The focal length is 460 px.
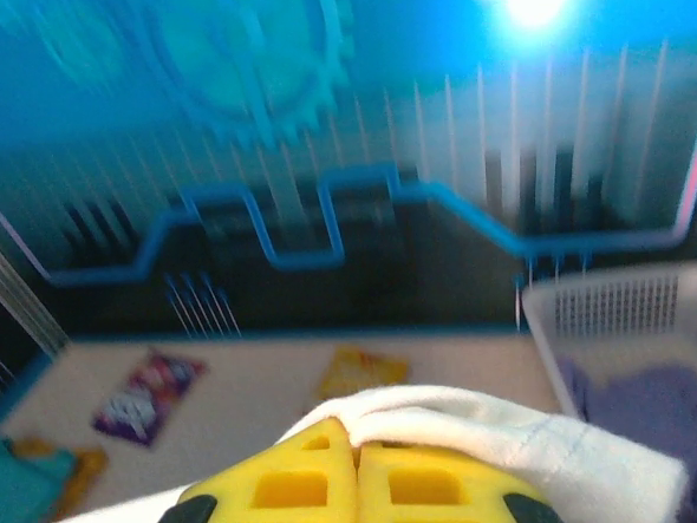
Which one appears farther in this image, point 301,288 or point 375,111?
point 301,288

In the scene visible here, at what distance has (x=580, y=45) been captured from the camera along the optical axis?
1.631 ft

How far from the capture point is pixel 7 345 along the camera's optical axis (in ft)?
2.929

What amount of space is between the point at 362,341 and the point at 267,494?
28.42 inches

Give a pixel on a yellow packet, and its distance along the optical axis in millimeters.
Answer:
(357, 372), 693 millimeters

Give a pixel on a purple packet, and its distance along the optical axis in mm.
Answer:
(149, 398), 739 mm

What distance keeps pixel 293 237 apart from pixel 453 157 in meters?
0.271

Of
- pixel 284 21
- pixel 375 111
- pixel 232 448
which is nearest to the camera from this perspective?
pixel 284 21

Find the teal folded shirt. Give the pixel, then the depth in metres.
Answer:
(7, 491), 0.604 metres

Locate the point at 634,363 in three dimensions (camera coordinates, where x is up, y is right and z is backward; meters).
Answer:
(-0.139, 0.393, -0.622)

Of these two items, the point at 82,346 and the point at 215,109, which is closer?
the point at 215,109

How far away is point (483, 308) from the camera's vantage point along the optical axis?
0.742m

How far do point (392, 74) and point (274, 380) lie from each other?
1.623 feet

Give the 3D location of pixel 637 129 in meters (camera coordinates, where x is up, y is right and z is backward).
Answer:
(0.154, 0.337, -0.536)

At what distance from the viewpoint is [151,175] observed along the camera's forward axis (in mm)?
700

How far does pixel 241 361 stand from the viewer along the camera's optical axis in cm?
80.3

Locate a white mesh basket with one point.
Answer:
(634, 304)

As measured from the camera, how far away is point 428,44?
526 millimetres

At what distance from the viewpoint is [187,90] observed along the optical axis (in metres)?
0.610

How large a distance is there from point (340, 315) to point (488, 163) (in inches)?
14.19

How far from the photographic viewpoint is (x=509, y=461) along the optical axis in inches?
2.95
